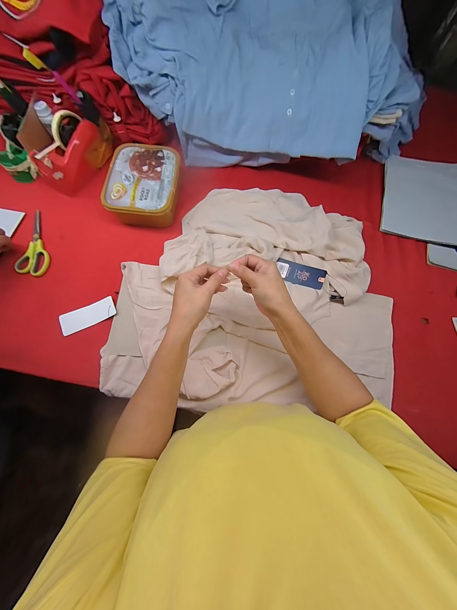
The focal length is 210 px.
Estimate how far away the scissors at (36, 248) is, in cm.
52.6
